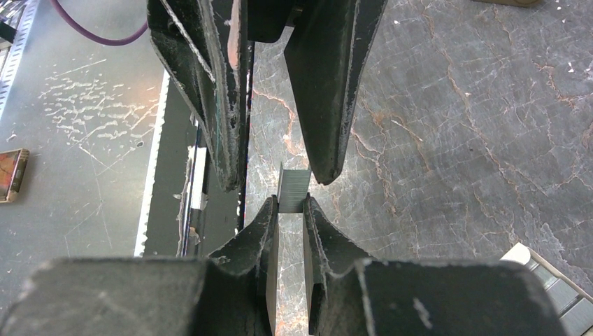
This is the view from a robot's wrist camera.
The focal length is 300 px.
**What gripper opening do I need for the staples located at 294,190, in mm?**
13 millimetres

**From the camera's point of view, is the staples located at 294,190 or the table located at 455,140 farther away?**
the table

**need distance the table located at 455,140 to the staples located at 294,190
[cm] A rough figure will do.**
19 centimetres

